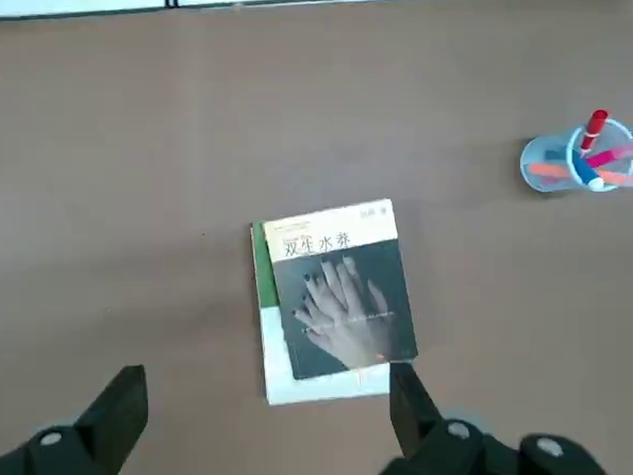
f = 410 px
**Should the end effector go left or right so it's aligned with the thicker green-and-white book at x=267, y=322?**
left

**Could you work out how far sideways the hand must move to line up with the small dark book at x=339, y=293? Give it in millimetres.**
right 66 mm

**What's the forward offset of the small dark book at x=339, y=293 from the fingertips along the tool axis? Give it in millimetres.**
368 mm

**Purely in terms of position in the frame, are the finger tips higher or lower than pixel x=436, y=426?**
higher

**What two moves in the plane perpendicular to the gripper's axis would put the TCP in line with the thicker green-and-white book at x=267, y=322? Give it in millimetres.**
left 27 mm, down 121 mm

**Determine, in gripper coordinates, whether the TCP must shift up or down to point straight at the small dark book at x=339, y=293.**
down

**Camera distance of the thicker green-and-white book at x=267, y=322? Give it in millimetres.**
540 mm

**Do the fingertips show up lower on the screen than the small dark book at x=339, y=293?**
yes

